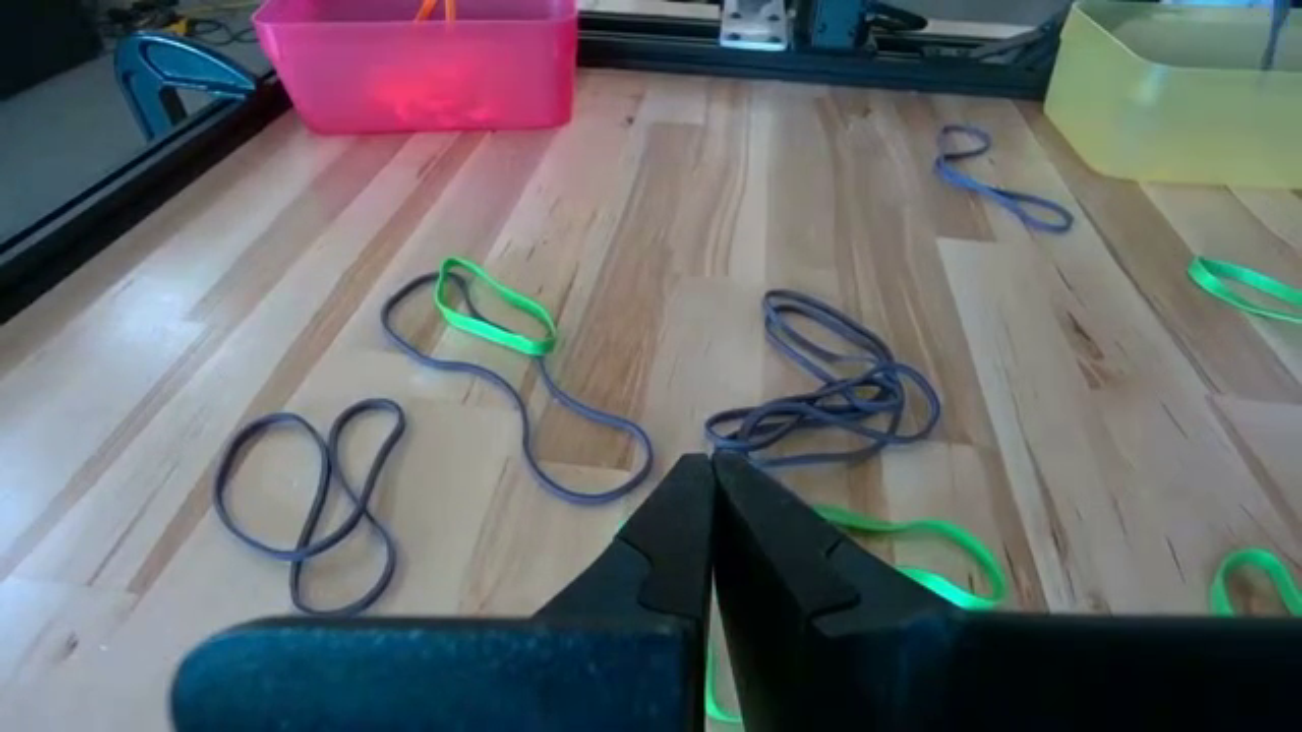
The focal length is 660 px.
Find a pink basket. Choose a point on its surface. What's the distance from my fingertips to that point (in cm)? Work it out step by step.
Where the fingertips would meet: pixel (716, 486), depth ≈ 11.0 cm
Pink basket: pixel (381, 72), depth ≈ 38.3 cm
Forward = object depth - fingertip depth = 38.3 - 11.0 = 27.3 cm
Right of the fingertips ≈ -17.0 cm
Down from the fingertips ≈ -19.4 cm
Distance = √(forward² + right² + down²) = √(27.3² + (-17.0)² + (-19.4)²) = 37.6 cm
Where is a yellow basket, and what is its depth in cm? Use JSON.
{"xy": [1168, 108], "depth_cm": 35.5}
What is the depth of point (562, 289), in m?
0.30
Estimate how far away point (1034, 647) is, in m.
0.04
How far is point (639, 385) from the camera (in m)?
0.26
